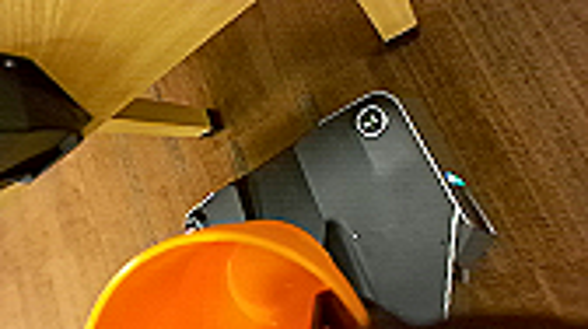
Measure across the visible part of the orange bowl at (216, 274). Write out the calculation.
Real size ≈ 8.9 cm
Edge pixels: (117, 274), (341, 274)
Size in the image = 341 − 117 = 224 px
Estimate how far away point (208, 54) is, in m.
1.147
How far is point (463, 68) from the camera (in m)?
0.729
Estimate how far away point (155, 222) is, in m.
1.359
